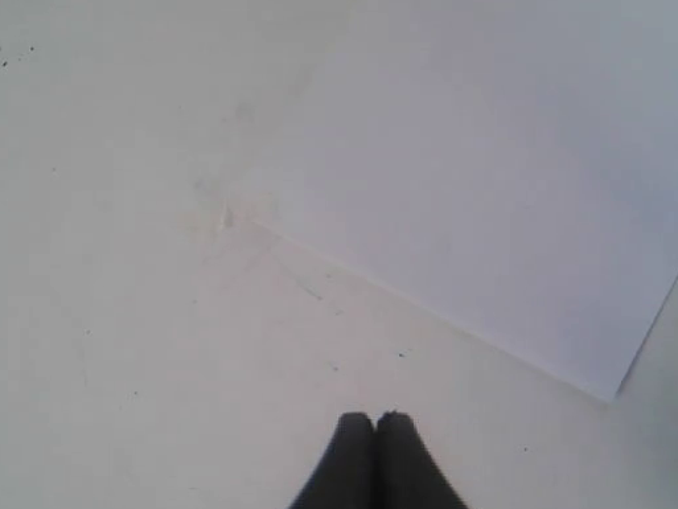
Prompt: Please estimate how far the paper located at (513,161) lies ahead of the gripper tips along its pointing axis. Reply in plain English.
Response: Along the gripper's pointing direction, the paper located at (513,161) lies ahead of the fingertips by 8.4 in.

Prompt: What lateral offset do the fingertips have to make up to be aligned with the paper located at (513,161)? Reply in plain English.
Response: Compared with the fingertips, the paper located at (513,161) sits off to the side by 2.7 in right.

Prompt: Compute the up-down displacement of the paper located at (513,161) from the gripper's pointing axis in the gripper's own frame. Reply in plain English.
Response: Seen from the wrist camera, the paper located at (513,161) sits off the gripper axis vertically, at 0.7 in up.

